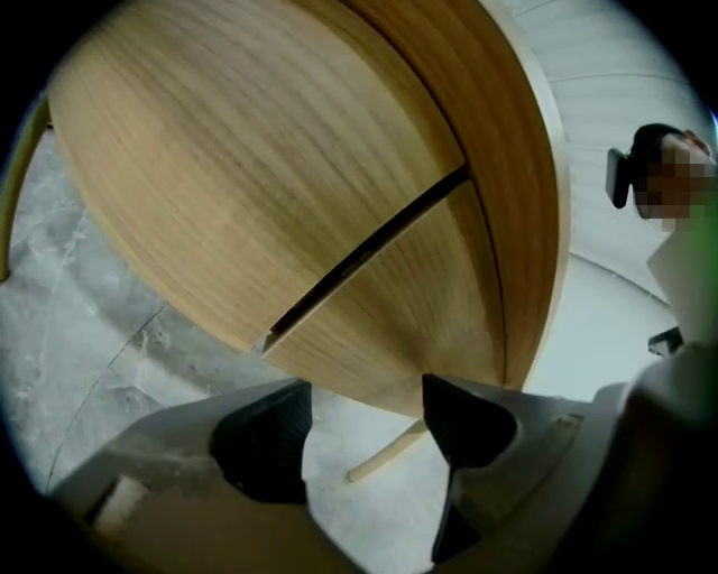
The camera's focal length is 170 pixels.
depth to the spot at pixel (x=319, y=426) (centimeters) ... 39.5
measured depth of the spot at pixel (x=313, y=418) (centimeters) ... 40.3
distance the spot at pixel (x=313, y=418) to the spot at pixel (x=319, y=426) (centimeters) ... 2.8
